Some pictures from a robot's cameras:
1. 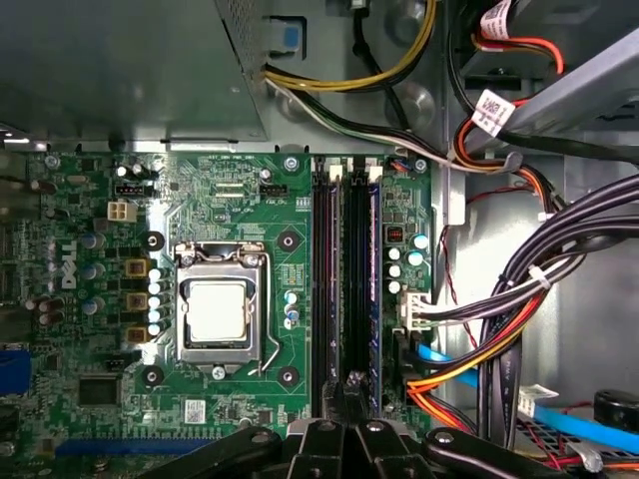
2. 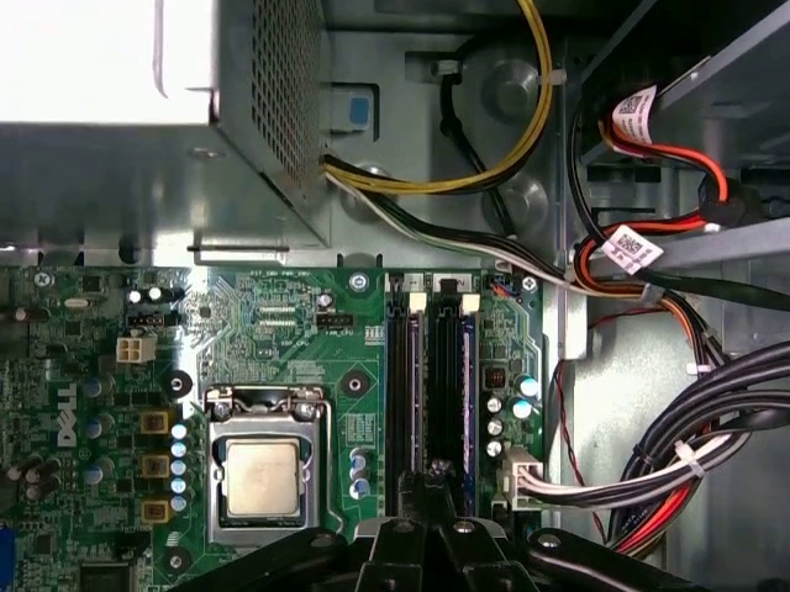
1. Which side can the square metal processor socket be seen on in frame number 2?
Left
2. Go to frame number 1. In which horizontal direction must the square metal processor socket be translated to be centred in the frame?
Right
